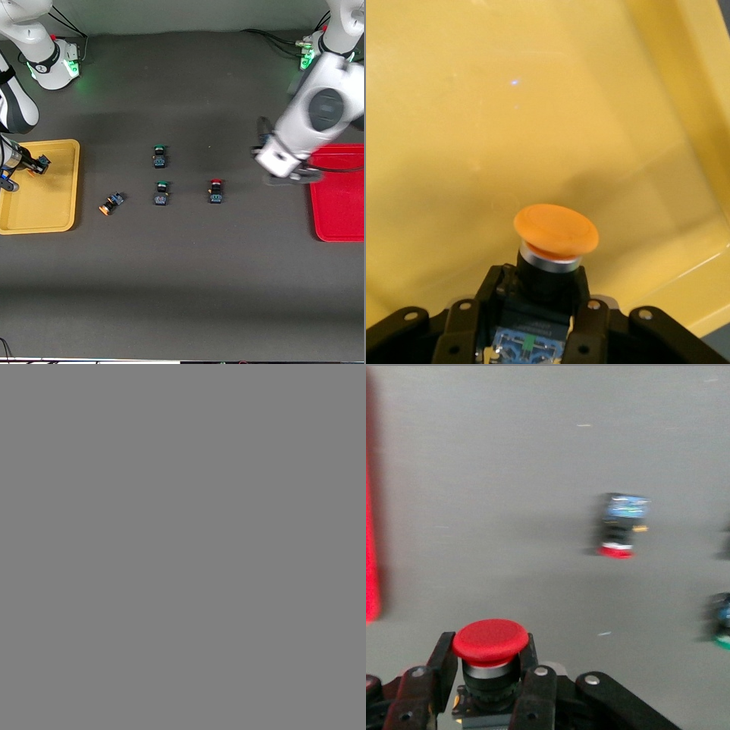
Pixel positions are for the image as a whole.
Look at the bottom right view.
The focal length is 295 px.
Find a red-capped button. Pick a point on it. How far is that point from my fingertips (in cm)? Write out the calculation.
Where the fingertips would meet: pixel (487, 662), depth ≈ 16.4 cm
Red-capped button: pixel (490, 640), depth ≈ 13.8 cm
Ahead = object depth - fingertip depth = 13.8 - 16.4 = -2.6 cm
Right of the fingertips ≈ 0.3 cm
Down from the fingertips ≈ -2.0 cm
Distance = √(ahead² + right² + down²) = √((-2.6)² + 0.3² + (-2.0)²) = 3.3 cm
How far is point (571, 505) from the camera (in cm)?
36.8
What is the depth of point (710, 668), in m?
0.462
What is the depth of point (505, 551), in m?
0.389
